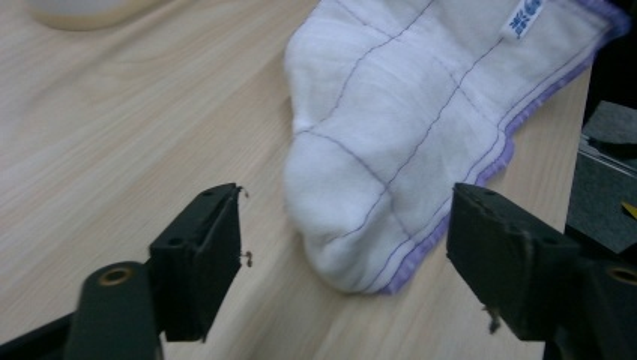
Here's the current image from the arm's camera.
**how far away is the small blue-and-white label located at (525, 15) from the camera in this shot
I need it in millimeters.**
178 millimeters.

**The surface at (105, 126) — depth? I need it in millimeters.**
163 millimeters.

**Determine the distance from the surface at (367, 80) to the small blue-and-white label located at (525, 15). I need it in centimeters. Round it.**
11 centimeters.

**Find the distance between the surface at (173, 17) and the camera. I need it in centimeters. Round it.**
21 centimeters.

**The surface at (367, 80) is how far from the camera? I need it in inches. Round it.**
6 inches.

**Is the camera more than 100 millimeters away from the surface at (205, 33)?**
Yes.

